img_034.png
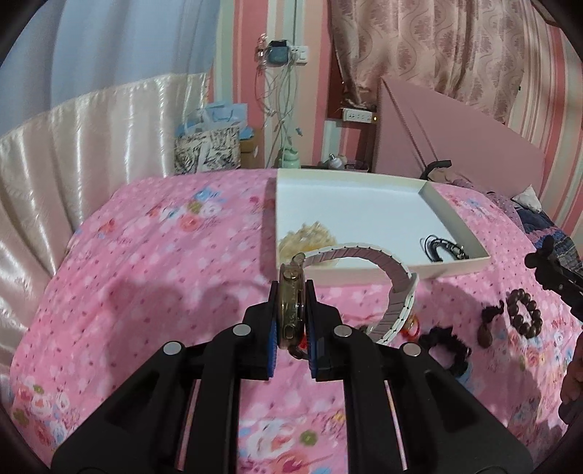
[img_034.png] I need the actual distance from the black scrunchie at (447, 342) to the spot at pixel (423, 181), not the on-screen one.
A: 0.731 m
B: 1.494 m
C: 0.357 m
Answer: C
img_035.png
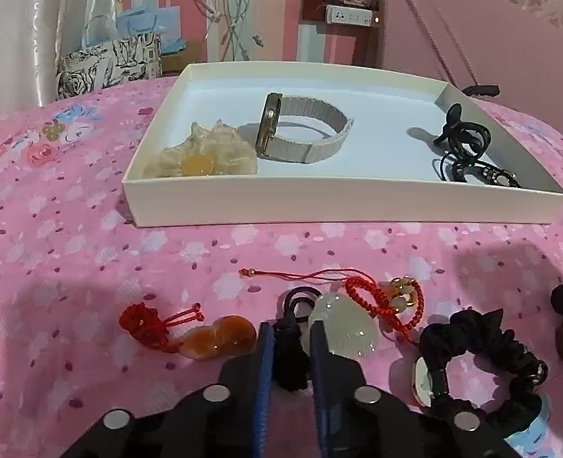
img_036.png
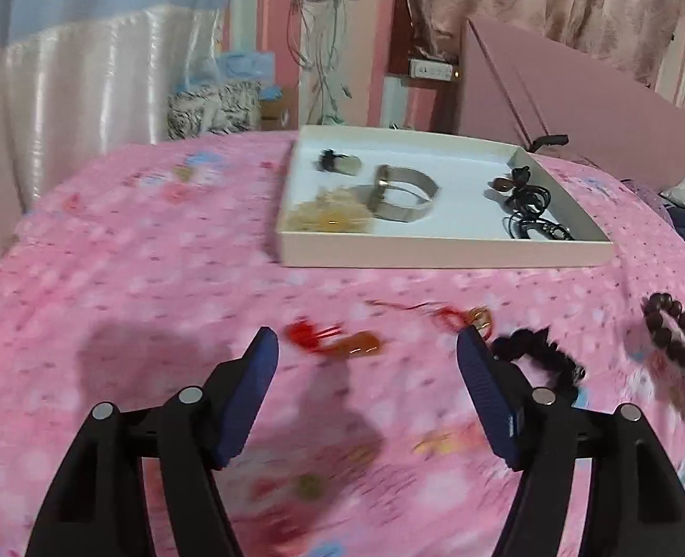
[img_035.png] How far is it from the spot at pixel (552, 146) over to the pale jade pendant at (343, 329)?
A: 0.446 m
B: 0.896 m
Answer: A
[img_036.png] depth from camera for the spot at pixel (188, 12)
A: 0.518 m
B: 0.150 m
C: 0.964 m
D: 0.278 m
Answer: A
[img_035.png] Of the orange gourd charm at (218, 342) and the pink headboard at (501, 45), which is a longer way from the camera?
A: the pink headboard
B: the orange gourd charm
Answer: A
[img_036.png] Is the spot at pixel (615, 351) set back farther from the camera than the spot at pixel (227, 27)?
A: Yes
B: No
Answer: B
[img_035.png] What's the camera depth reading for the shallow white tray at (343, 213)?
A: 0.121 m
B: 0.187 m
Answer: B
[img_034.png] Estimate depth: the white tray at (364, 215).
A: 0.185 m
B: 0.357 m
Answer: B
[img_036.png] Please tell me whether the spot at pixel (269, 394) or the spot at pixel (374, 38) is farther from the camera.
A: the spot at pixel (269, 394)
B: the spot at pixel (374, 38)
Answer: B
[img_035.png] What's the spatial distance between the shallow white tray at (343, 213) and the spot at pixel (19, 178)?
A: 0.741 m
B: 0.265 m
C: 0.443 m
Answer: B
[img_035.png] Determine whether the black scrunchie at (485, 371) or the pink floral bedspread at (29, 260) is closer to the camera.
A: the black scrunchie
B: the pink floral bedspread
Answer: A
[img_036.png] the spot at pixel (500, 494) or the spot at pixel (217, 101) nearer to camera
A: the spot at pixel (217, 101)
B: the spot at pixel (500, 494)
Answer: B
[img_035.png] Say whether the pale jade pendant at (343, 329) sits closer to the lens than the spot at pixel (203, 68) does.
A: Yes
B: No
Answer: A
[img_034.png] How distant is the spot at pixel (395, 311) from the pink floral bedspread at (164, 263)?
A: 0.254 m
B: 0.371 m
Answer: A
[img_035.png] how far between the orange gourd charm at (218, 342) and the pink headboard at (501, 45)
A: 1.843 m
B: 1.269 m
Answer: B
